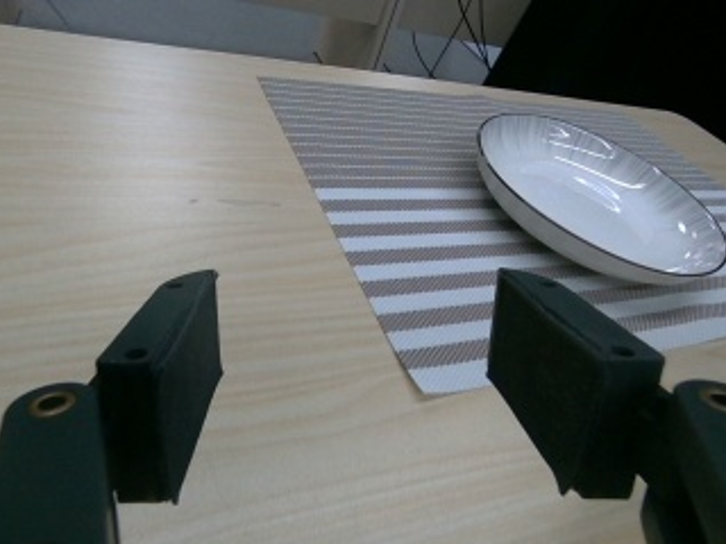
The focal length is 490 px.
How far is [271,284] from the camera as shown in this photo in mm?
242

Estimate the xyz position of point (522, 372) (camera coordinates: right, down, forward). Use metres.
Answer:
(0.029, 0.019, 0.093)

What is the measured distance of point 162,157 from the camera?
11.32 inches

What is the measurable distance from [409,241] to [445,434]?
0.124m

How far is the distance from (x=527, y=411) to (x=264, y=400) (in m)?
0.130

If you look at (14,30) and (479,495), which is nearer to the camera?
(479,495)

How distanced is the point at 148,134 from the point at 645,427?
1.008 feet

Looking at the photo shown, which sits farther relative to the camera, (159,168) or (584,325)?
(159,168)

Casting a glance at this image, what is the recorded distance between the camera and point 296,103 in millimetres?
388

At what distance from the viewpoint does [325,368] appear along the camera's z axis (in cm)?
21.8

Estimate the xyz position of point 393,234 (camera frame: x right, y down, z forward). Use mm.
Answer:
(18, -23, 302)

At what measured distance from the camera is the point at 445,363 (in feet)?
0.795

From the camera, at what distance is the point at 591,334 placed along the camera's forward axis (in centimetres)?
7.8

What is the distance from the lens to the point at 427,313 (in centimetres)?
26.2

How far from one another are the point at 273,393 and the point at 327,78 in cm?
32.7

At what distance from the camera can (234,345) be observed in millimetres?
210

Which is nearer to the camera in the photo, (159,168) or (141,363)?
(141,363)

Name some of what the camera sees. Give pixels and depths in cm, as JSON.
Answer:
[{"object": "placemat", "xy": [373, 227], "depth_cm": 30.1}, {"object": "white bowl", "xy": [600, 193], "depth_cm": 41.8}]
